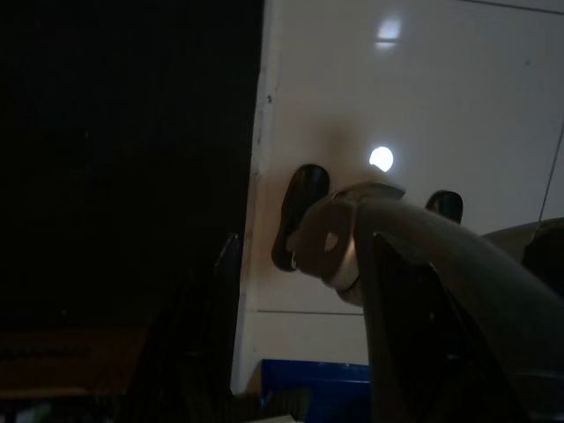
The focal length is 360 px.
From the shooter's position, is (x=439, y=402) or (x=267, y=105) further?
(x=267, y=105)

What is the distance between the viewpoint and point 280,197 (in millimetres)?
595

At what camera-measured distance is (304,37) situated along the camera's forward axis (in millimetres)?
562

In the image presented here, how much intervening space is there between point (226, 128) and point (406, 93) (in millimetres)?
304

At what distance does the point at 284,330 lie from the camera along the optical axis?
64.4 cm

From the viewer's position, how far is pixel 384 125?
0.602 meters

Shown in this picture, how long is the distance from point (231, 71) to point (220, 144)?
0.112m

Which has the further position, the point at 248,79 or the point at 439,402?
the point at 248,79

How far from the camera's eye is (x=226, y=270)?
93mm

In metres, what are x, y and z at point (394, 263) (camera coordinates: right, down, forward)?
(0.029, 0.015, 0.095)

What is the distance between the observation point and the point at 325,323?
0.653m

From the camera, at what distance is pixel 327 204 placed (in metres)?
0.294

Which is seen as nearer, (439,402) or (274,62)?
(439,402)

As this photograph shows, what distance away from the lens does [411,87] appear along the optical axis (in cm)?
59.8

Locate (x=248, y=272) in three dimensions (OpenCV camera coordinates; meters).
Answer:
(-0.063, 0.111, 0.614)

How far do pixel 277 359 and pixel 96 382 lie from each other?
0.998 feet

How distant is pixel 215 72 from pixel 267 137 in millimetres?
124
